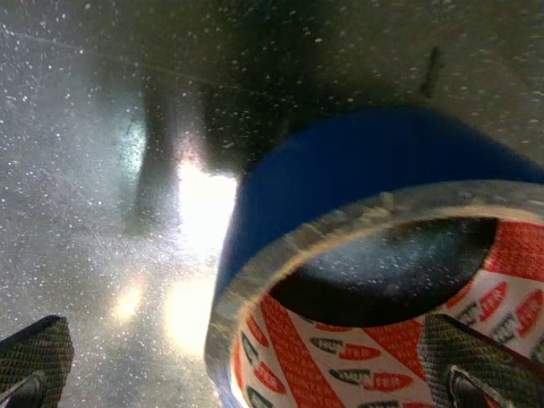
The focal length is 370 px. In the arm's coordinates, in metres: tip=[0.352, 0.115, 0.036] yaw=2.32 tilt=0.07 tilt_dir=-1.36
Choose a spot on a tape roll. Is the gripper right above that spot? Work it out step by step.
Tape roll: pixel (396, 168)
Spot straight below the gripper: (247, 321)
Error right in the picture ~ 0.025 m
Error up in the picture ~ 0.050 m
Picture right, in the arm's axes = (cos(yaw), sin(yaw)) = (cos(2.32), sin(2.32)) = (-0.681, 0.732)
Picture up, in the arm's axes = (-sin(yaw), cos(yaw)) = (-0.732, -0.681)
Move = error right * picture right + error up * picture up = 0.025 * (-0.681, 0.732) + 0.050 * (-0.732, -0.681) = (-0.054, -0.016) m
New position = tip + move = (0.352, 0.115) + (-0.054, -0.016) = (0.298, 0.099) m
Length of the move = sqrt((-0.054)**2 + (-0.016)**2) = 0.056 m
Lined up (within 0.02 m)? 0.056 >= 0.02, so no
